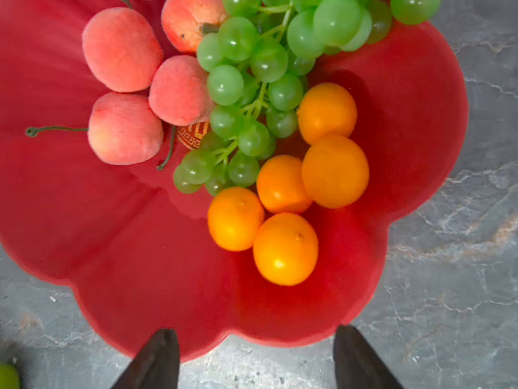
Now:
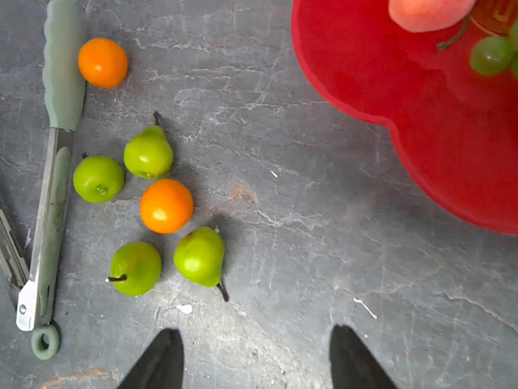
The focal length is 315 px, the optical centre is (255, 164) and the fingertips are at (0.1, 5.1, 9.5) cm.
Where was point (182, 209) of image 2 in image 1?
out of view
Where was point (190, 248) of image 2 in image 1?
out of view
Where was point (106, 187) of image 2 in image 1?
out of view
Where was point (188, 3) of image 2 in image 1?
out of view
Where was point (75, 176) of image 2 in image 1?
out of view
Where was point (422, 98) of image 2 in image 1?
[137, 225]
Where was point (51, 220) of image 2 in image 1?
out of view
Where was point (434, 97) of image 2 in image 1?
[152, 219]
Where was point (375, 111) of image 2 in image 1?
[62, 275]
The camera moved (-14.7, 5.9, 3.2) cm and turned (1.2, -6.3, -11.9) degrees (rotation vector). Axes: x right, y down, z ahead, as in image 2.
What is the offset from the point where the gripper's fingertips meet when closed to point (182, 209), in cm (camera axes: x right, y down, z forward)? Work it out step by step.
Same point in image 1: out of view, so can't triangulate
Depth by eye ≈ 19.8 cm
Right of the camera = (x - centre x) × depth / focal length = (182 - 255) × 19.8 / 315 = -4.6 cm
Down from the camera = (y - centre y) × depth / focal length = (209 - 164) × 19.8 / 315 = 2.8 cm
From the fingertips = (right, down, depth) - fingertips = (-4.6, 2.8, 19.8) - (0.1, 5.1, 9.5) = (-4.7, -2.3, 10.3) cm
Between the fingers? no
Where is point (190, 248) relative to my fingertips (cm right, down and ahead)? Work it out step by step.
Same point in image 1: out of view, so can't triangulate
Depth by eye ≈ 18.8 cm
Right of the camera ≈ -3.9 cm
Down from the camera ≈ 4.7 cm
From the fingertips = (right, down, depth) - fingertips = (-3.9, 4.7, 18.8) - (0.1, 5.1, 9.5) = (-4.0, -0.4, 9.3) cm
Between the fingers? no
